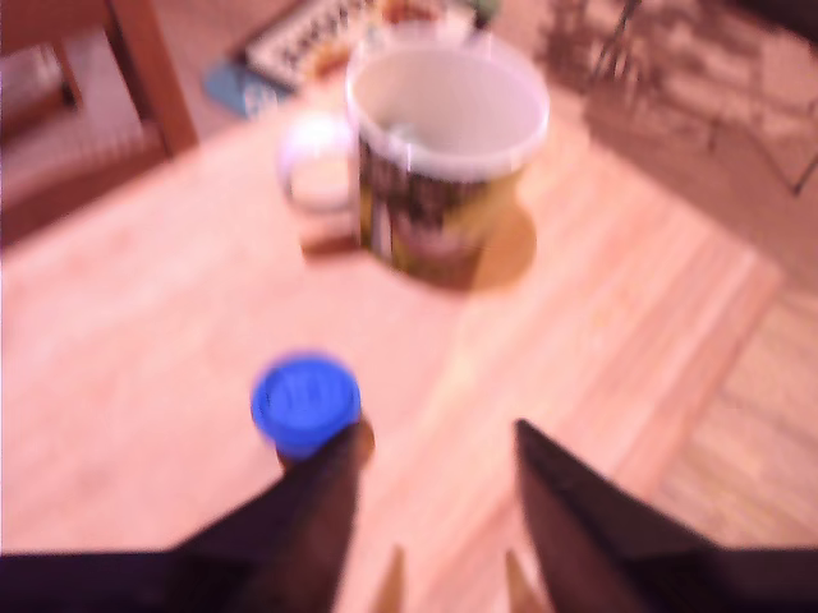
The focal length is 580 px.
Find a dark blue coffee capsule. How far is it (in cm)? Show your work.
Location: (304, 402)
Edges: (262, 431), (347, 369)
Span in pixels = √((347 - 262)² + (431 - 369)²) = 105 px
Physical span ≈ 3.4 cm
Depth = focal length × physical span / span in pixels = 580 × 3.4 / 105 = 18.8 cm
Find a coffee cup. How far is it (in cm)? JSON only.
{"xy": [441, 142], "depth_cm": 27.8}
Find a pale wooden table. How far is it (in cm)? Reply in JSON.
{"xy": [142, 385], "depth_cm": 22.4}
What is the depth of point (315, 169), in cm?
28.0
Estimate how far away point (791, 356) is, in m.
1.21
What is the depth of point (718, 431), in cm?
110.0
